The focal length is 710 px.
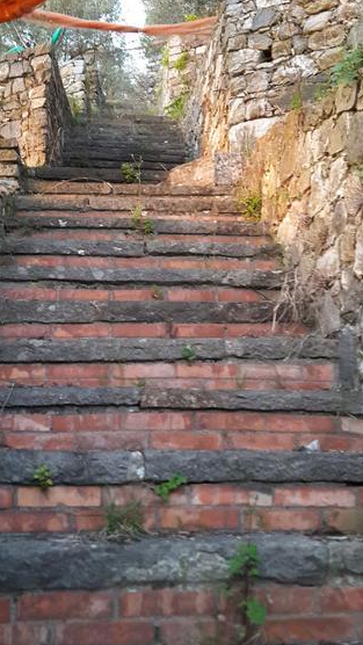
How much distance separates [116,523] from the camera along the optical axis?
233 cm

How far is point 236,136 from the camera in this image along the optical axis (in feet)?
21.2

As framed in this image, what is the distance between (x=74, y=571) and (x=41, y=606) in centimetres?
13

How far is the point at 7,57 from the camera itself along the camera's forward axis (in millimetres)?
7797

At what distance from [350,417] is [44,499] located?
1223 mm

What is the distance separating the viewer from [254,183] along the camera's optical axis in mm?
4856

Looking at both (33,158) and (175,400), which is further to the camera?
(33,158)

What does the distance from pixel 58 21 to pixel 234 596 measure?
6.48 meters

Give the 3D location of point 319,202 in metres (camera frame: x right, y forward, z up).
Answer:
(0.70, 3.56, 0.61)

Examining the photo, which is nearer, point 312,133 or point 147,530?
point 147,530

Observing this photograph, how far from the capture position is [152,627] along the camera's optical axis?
6.83ft

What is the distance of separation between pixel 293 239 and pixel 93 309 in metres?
1.20

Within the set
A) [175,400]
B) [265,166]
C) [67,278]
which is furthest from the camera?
[265,166]

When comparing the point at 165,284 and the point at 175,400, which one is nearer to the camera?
the point at 175,400

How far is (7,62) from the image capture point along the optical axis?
7.76 m

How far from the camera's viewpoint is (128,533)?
7.56 feet

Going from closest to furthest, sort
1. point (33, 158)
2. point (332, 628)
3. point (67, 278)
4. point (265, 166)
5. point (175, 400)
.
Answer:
point (332, 628), point (175, 400), point (67, 278), point (265, 166), point (33, 158)

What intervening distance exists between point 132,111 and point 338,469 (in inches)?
435

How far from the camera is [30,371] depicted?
9.99 feet

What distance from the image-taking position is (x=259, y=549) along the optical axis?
2186 millimetres

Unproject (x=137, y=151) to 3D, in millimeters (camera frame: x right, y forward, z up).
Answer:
(-507, 8055, 1967)

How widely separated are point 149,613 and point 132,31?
680cm

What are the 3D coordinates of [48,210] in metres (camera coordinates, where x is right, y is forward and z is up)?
(-0.88, 4.64, 0.74)
